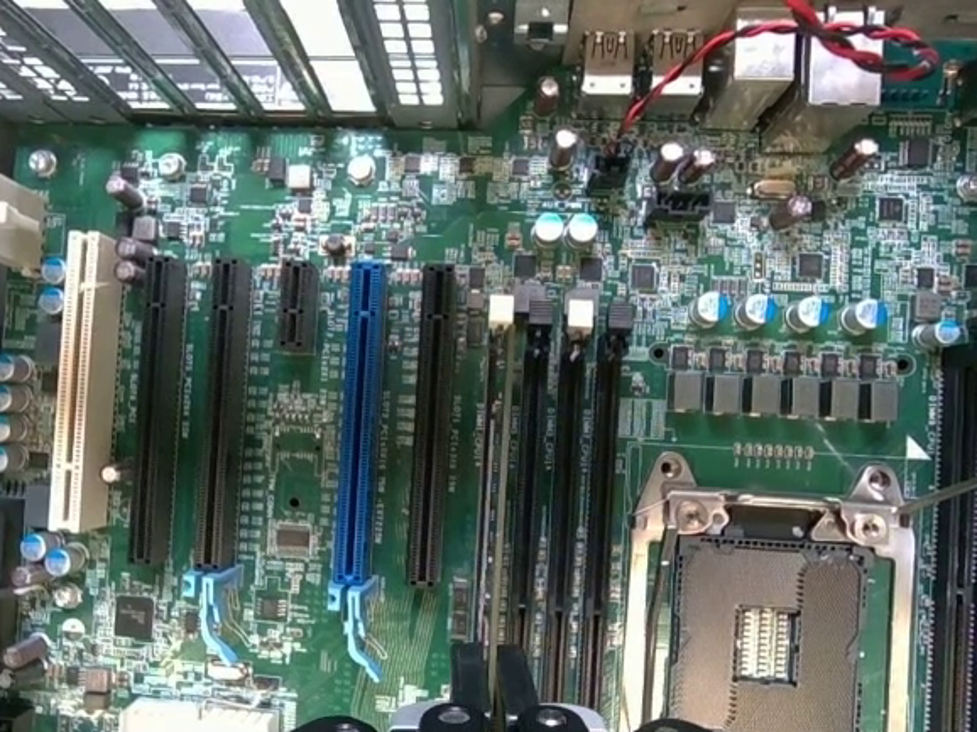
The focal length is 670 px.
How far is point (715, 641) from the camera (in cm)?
18.4
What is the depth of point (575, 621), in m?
0.188
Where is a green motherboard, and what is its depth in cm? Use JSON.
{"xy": [318, 491], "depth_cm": 19.7}
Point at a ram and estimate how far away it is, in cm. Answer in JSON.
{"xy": [491, 508], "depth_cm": 19.1}
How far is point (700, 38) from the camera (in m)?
0.173
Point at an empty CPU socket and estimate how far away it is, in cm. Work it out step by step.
Position in the image: (766, 626)
Edges: (675, 638), (855, 650)
Apparent span = √((855 − 675)² + (650 − 638)²) = 180 px
Real span ≈ 4.8 cm
Depth = focal length × real span ÷ apparent span = 670 × 4.8 ÷ 180 = 17.9 cm
